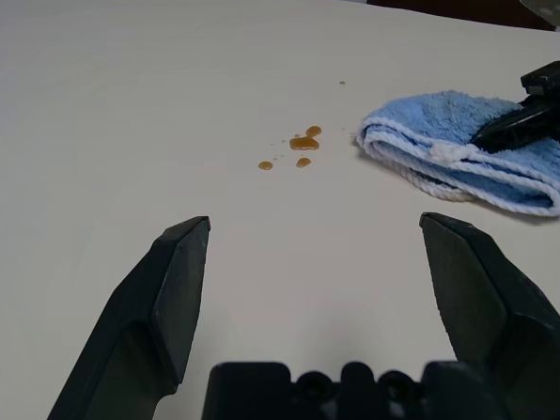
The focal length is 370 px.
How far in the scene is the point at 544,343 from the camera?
0.234ft

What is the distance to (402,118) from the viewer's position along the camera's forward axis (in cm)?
32.2

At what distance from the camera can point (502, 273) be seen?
85mm

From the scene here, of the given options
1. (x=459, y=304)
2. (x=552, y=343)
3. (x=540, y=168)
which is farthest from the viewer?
(x=540, y=168)

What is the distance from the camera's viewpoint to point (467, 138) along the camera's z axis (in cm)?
30.4

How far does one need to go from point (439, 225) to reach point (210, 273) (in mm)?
153

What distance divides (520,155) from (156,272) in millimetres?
303

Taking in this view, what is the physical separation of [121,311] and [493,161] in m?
0.291

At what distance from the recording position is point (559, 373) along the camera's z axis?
0.221 feet

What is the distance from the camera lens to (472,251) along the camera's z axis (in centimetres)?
9.3

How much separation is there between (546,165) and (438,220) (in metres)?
0.232

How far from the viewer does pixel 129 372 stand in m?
0.077

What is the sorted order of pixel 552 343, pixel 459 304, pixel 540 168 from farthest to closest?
1. pixel 540 168
2. pixel 459 304
3. pixel 552 343

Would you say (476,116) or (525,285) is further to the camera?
(476,116)

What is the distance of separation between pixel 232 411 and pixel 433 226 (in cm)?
8.6

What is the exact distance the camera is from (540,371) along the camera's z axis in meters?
0.072

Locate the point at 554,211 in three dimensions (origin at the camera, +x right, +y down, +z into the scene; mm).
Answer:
(209, 1, 276)

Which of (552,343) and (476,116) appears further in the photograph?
(476,116)

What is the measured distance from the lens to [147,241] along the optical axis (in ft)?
0.813

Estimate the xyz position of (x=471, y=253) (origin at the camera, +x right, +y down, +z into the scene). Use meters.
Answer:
(0.049, 0.011, 0.094)

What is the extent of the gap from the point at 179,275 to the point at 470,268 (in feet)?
0.246

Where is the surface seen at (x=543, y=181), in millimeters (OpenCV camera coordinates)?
(198, -21, 274)
